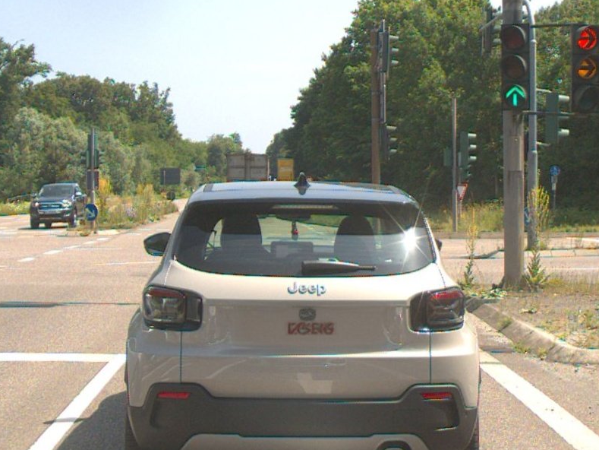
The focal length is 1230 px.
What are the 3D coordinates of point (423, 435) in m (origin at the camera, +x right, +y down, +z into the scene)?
(0.56, 0.90, 5.54)

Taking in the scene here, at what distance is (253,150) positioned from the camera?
75270 millimetres

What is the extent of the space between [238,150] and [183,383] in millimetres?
69864

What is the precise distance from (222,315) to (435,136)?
65293mm

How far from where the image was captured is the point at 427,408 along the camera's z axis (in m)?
5.57

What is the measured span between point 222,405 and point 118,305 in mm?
10783

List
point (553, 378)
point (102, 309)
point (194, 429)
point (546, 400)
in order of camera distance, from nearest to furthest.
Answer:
point (194, 429) < point (546, 400) < point (553, 378) < point (102, 309)

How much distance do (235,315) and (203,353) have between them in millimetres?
218

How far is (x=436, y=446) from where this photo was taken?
5605mm

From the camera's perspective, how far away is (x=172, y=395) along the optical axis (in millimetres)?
5607

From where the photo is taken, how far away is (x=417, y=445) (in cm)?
560

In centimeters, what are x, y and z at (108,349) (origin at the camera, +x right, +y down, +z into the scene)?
(-181, 112, 1165)

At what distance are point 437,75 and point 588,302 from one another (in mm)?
53591

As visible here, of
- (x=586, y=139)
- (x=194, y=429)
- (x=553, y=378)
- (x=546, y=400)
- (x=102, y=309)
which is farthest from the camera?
(x=586, y=139)

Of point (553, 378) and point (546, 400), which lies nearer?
point (546, 400)

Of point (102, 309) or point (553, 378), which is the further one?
point (102, 309)

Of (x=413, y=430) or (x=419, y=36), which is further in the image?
(x=419, y=36)

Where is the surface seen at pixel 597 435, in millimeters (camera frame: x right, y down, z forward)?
(1887, 1269, 7774)

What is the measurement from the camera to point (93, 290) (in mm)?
18258

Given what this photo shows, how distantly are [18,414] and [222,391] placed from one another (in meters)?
3.22

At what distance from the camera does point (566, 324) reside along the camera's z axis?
498 inches

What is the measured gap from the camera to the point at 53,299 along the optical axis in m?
16.8

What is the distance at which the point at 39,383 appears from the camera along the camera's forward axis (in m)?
9.60
